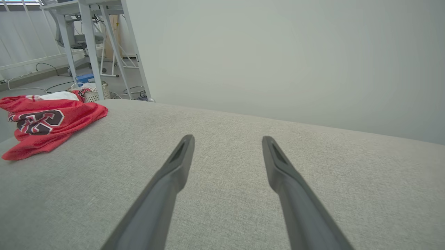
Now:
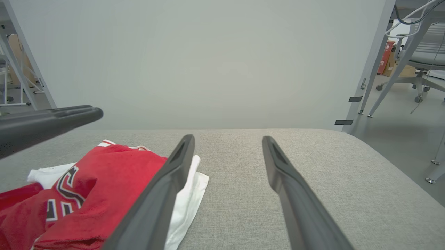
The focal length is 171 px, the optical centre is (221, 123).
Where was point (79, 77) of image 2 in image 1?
[168, 55]
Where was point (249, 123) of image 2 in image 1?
[335, 121]
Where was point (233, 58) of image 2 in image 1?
[334, 43]
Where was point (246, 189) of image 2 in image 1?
[365, 203]
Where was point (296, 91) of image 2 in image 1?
[410, 91]
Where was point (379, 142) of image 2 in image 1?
out of view
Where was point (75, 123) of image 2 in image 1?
moved
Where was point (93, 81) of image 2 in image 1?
[180, 60]
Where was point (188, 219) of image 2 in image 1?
hidden
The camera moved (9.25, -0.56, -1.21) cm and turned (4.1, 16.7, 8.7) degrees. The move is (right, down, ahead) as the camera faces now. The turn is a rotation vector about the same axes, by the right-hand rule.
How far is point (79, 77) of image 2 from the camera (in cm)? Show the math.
Match in image 1: (168, 55)
Lens distortion: too large to triangulate
Depth ≈ 62.1 cm
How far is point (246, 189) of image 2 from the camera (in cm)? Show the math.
Match in image 1: (365, 203)
Lens distortion: too large to triangulate
Depth ≈ 26.1 cm
